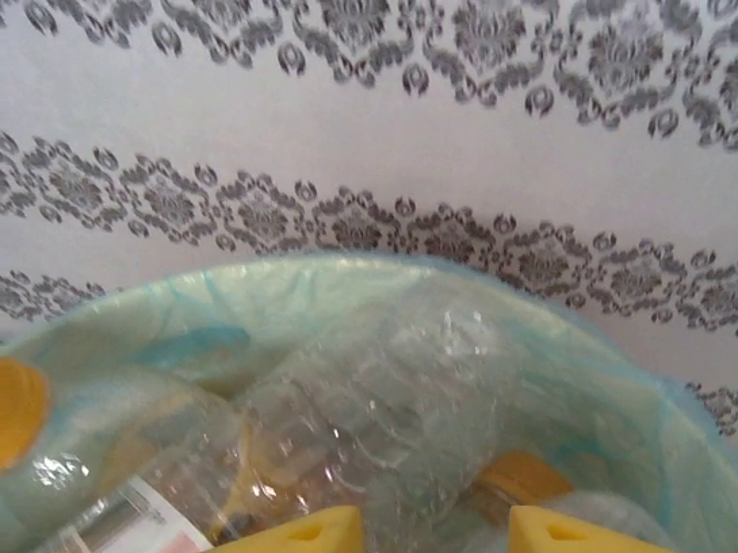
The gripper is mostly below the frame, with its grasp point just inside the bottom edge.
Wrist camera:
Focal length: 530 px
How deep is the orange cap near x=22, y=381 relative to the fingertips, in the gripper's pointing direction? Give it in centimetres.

4.4 cm

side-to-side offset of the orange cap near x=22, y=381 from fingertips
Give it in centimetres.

10.3 cm left

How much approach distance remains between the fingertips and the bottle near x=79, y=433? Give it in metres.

0.051 m

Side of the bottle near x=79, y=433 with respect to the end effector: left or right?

left

